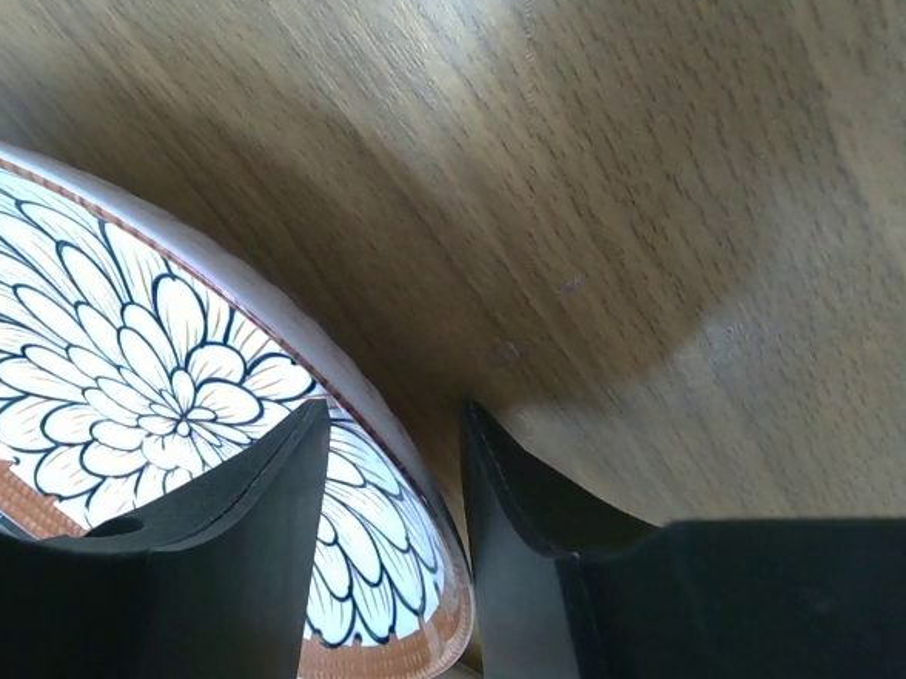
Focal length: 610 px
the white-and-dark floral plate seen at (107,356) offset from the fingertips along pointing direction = 25 mm
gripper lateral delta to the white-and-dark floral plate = left by 82 mm
